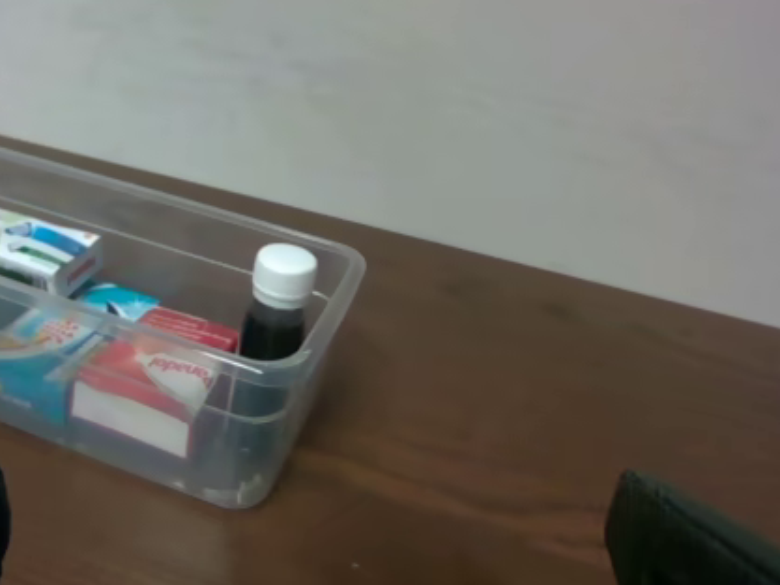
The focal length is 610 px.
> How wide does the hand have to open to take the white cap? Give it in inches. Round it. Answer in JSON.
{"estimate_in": 1}
